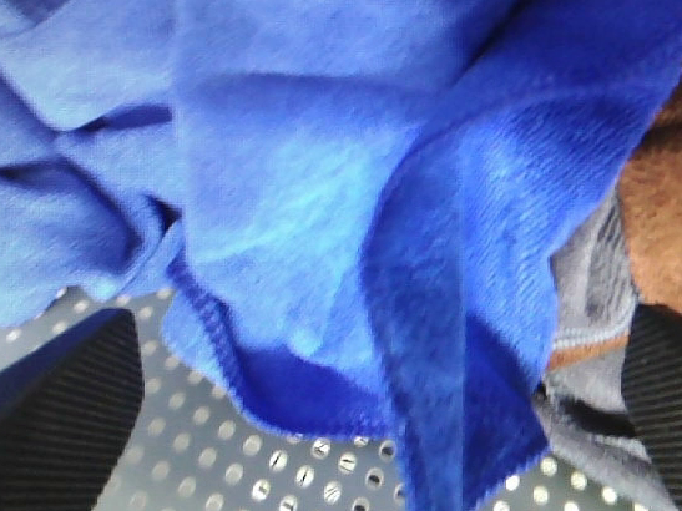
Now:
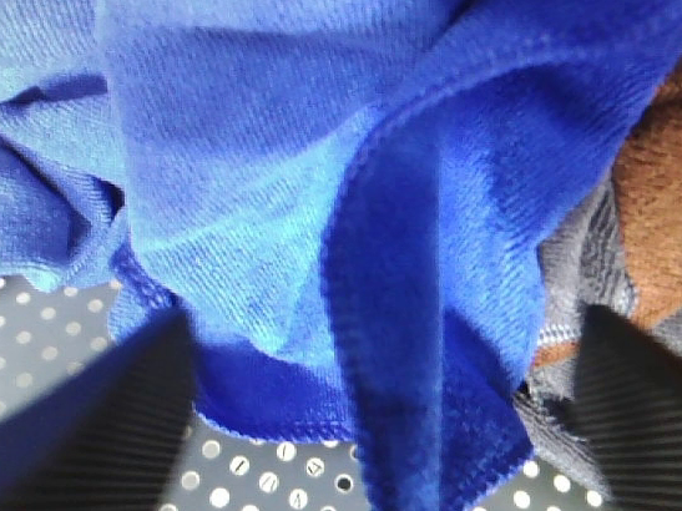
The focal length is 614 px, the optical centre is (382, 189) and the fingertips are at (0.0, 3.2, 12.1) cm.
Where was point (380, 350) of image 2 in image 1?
[411, 345]
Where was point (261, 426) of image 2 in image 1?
[297, 424]
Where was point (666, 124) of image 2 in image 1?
[663, 146]
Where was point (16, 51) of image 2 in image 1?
[96, 89]
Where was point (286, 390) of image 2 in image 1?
[320, 391]
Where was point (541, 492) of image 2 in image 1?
[559, 490]
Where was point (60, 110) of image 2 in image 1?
[126, 137]
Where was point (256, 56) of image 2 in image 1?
[302, 94]
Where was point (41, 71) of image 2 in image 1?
[113, 104]
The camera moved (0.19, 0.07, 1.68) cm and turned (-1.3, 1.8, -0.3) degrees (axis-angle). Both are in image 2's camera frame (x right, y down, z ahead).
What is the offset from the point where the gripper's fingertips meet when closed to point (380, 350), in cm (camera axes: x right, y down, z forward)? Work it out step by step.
Same point in image 1: (411, 345)
Lens distortion: small
With the camera's turn undone = (411, 345) rotated by (1.3, -1.8, 0.3) degrees = (391, 330)
Disparity in y = 330 - 350 = -20 px
Pixels from centre = 330 - 189 = 141 px
Depth = (focal length * move down - pixels from centre * move ahead) / disparity = (614 * 0.07 - 141 * 1.68) / (-20) = (42.98 - 236.88) / (-20) = -193.9 / (-20) = 9.7 cm
Right of the camera = (x - centre x) * depth / focal length = (380 - 382) * 9.7 / 614 = 0.0 cm
Down from the camera = (y - centre y) * depth / focal length = (350 - 189) * 9.7 / 614 = 2.5 cm
Offset = (right, down, depth) - fingertips = (0.0, 2.5, 9.7) - (0.0, 3.2, 12.1) = (0.0, -0.7, -2.4) cm
Between the fingers? maybe
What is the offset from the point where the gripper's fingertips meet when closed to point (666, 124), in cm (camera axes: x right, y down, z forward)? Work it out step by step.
Same point in image 1: (663, 146)
Lens distortion: small
With the camera's turn undone = (663, 146) rotated by (1.3, -1.8, 0.3) degrees = (641, 134)
Disparity in x = 641 - 666 = -25 px
Pixels from centre = 641 - 382 = 259 px
Depth = (focal length * move right - pixels from centre * move ahead) / disparity = (614 * 0.19 - 259 * 1.68) / (-25) = (116.66 - 435.12) / (-25) = -318.46 / (-25) = 12.7 cm
Right of the camera = (x - centre x) * depth / focal length = (666 - 382) * 12.7 / 614 = 5.9 cm
Down from the camera = (y - centre y) * depth / focal length = (124 - 189) * 12.7 / 614 = -1.3 cm
Offset = (right, down, depth) - fingertips = (5.9, -1.3, 12.7) - (0.0, 3.2, 12.1) = (5.9, -4.5, 0.6) cm
Between the fingers? no
